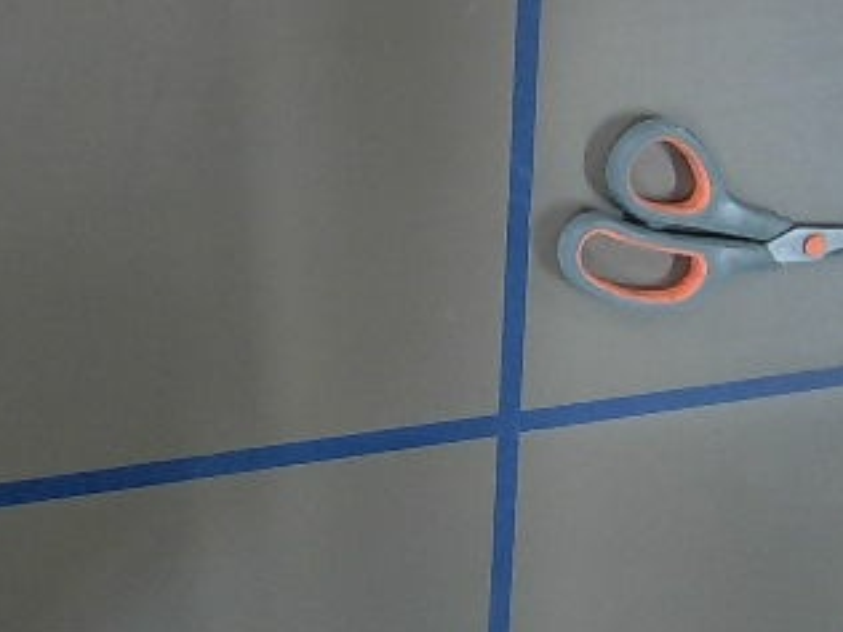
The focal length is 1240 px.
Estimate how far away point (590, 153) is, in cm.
49.5
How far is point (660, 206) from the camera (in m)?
0.502
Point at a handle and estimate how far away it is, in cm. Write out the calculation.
Location: (702, 209)
Opposite edges: (662, 228), (716, 169)
Size in pixels = sqrt((716 - 662)**2 + (228 - 169)**2) = 80 px
True size ~ 3.2 cm
Depth = focal length * true size / size in pixels = 1240 * 3.2 / 80 = 49.6 cm
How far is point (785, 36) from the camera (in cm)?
50.5
